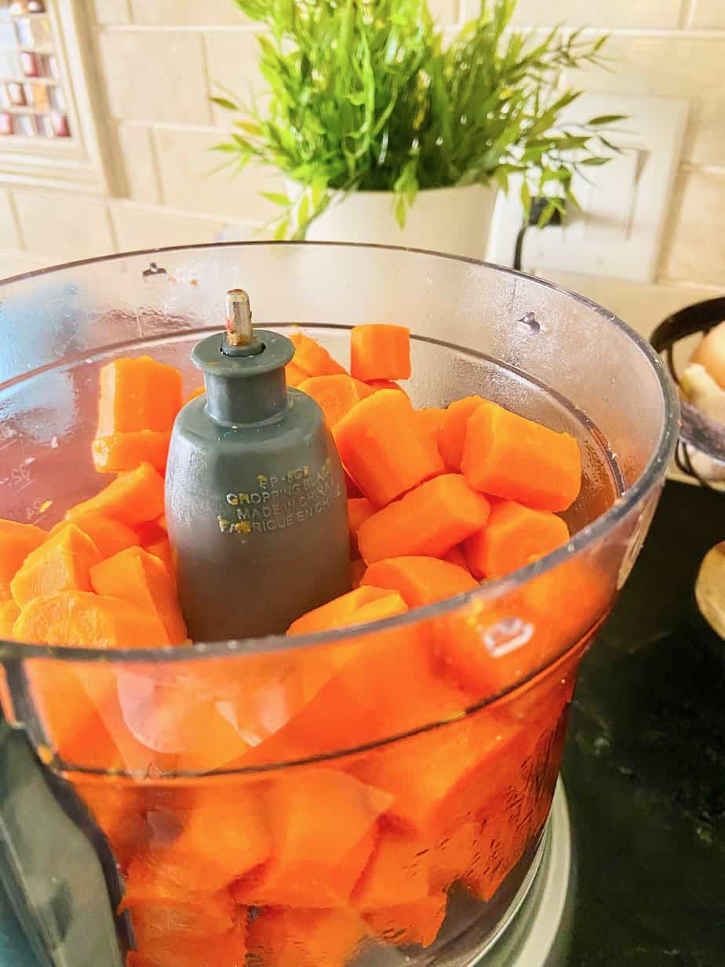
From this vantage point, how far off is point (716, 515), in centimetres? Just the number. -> 81.8
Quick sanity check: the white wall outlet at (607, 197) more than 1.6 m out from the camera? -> No
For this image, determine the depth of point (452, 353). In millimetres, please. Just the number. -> 682
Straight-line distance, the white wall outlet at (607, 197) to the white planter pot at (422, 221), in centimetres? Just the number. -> 12.8
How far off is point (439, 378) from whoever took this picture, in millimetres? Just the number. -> 696
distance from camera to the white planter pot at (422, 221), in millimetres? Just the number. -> 746
